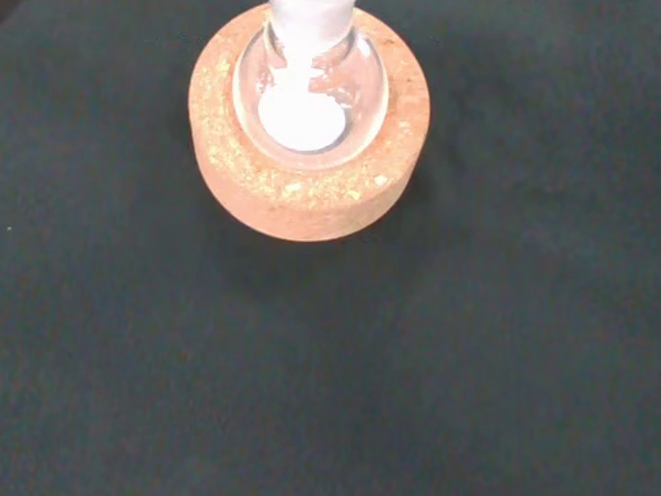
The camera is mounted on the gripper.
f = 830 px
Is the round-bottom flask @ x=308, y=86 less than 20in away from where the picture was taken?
yes

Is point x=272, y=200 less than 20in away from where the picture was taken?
yes

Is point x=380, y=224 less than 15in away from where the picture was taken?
yes

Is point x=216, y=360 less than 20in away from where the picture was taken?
yes

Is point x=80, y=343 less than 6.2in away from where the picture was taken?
no

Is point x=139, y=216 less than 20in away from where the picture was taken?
yes

